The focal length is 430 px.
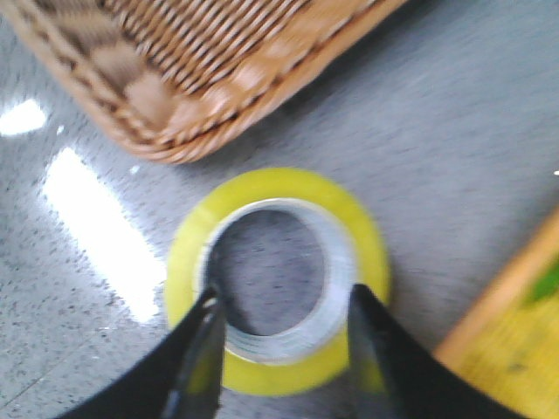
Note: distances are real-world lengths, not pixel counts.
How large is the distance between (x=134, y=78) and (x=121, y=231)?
0.278 ft

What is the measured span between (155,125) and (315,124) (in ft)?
0.34

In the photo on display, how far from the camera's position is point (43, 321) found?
234 mm

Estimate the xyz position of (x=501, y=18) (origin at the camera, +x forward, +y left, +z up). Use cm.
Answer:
(27.7, -14.1, 11.7)

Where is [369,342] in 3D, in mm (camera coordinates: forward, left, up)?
(87, -18, -29)

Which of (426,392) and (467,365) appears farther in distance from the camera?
(467,365)

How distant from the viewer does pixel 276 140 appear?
0.840 feet

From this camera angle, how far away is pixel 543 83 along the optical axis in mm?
280

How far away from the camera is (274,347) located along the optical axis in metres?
0.23

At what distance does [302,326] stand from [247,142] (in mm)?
112

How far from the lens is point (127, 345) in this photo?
0.24 meters

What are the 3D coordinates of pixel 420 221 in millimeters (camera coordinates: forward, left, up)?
(264, -85, -13)

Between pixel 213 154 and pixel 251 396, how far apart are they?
0.14 meters

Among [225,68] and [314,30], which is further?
[225,68]

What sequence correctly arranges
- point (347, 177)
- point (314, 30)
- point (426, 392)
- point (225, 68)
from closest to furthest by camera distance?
1. point (426, 392)
2. point (314, 30)
3. point (225, 68)
4. point (347, 177)

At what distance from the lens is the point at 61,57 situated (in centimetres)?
18.6

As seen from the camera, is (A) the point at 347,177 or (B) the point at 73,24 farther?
(A) the point at 347,177

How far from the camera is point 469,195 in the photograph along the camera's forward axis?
26.9 cm

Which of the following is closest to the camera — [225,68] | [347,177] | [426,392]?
[426,392]

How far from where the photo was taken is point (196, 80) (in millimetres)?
238

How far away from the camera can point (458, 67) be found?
0.27 meters

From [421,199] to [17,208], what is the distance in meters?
0.23

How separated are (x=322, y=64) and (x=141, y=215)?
131mm
